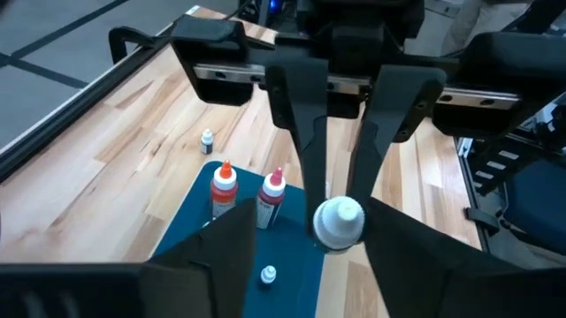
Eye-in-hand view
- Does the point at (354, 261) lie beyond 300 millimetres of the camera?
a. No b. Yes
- b. Yes
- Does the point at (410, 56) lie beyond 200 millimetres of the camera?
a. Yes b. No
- b. No
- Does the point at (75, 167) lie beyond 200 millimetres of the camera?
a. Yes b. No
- a. Yes
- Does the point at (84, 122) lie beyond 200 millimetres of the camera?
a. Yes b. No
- a. Yes
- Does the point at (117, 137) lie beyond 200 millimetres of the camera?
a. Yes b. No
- a. Yes
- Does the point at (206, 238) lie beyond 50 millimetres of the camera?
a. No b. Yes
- b. Yes
